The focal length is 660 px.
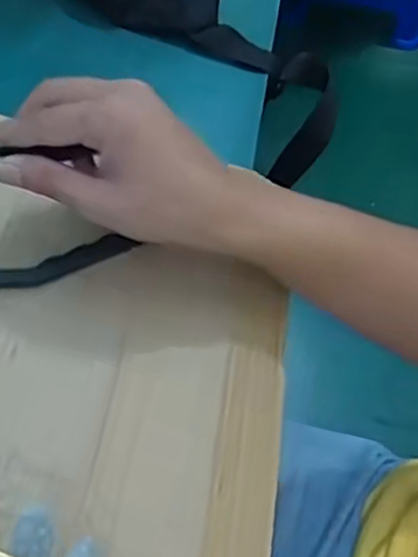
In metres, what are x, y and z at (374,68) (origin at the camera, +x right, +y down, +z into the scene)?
(0.399, -0.508, 1.594)

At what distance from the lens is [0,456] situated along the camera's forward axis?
1.127ft

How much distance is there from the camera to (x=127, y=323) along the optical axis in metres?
0.38

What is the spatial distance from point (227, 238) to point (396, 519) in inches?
9.75

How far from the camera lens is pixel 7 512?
1.092 feet

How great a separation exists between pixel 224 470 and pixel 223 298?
0.09m

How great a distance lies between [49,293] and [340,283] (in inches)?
6.63

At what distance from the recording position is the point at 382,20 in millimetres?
1487

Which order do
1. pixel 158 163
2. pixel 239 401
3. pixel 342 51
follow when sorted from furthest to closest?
pixel 342 51 > pixel 239 401 > pixel 158 163

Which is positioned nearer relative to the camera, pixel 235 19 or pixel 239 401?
pixel 239 401

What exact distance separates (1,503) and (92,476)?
0.05m

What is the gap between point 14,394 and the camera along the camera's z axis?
355 mm

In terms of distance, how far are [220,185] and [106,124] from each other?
72 millimetres

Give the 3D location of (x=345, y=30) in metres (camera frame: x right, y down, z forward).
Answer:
(0.312, -0.565, 1.489)

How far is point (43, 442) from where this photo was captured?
1.148 feet

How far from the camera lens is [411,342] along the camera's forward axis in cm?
43.7

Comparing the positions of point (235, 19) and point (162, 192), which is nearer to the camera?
point (162, 192)

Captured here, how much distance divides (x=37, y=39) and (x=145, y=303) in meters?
0.26

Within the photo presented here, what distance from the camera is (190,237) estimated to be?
0.36 m

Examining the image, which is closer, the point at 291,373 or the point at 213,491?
the point at 213,491

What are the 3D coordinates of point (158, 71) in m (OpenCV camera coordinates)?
(-0.039, -0.163, 0.508)

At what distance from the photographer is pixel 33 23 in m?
0.51

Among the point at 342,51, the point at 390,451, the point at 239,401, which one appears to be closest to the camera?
the point at 239,401
